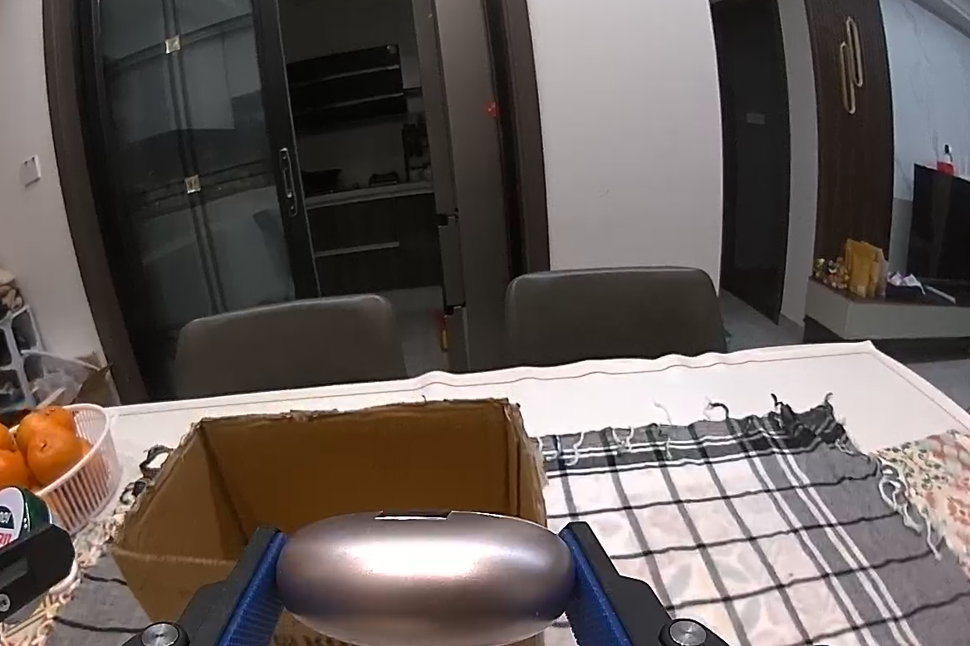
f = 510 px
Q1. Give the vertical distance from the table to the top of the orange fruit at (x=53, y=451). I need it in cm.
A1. It reaches 11.5 centimetres.

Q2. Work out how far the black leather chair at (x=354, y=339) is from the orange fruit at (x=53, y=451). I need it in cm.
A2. It comes to 44.4 centimetres.

